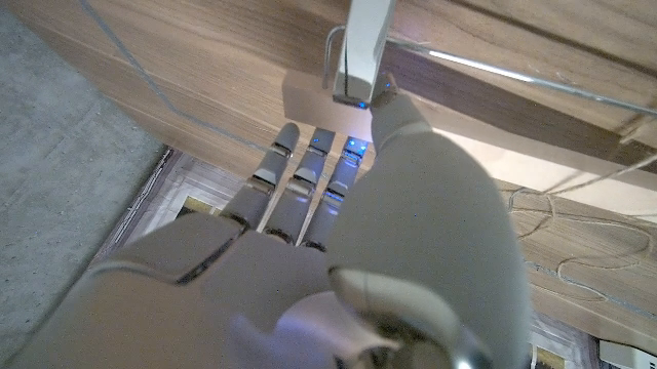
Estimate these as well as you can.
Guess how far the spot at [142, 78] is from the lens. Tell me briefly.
Seen from the camera, the spot at [142, 78] lies at a depth of 354 mm.

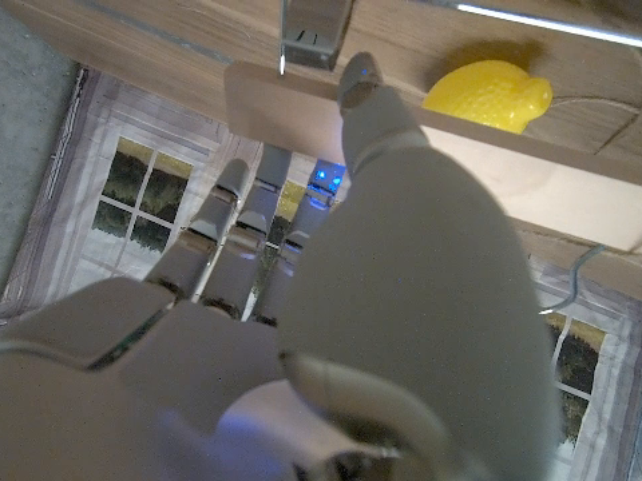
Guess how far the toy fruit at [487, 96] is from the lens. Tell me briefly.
Seen from the camera, the toy fruit at [487, 96] lies at a depth of 202 mm.

